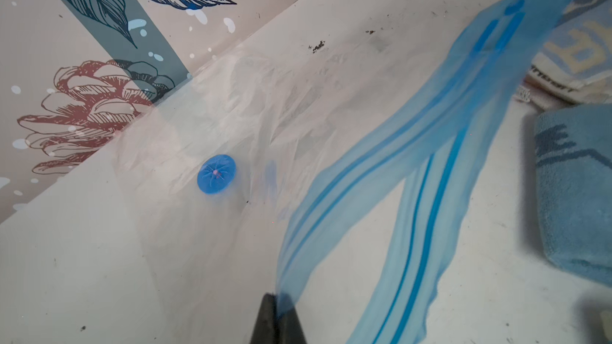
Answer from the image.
1. Measured against the round blue valve at x=216, y=174, does the smooth blue zip strip at x=460, y=103 sit left or right in the frame?
Right.
2. In the robot's view, is the round blue valve at x=216, y=174 wider than 10 cm? True or false?
False.
3. Looking from the round blue valve at x=216, y=174 in the image, is the smooth blue zip strip at x=460, y=103 up or down?
Up.
